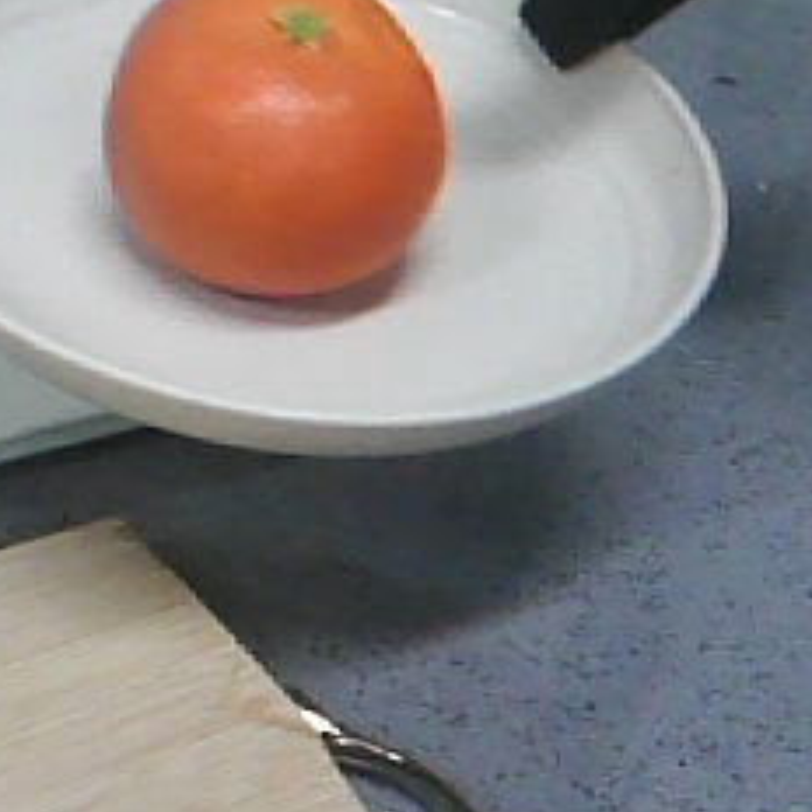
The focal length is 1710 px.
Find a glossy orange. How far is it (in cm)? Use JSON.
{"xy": [278, 113], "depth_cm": 34.7}
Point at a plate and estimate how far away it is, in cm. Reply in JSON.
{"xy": [565, 253], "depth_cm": 41.1}
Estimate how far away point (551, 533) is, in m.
0.442
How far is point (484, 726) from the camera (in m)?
0.383
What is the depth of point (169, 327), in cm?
36.9
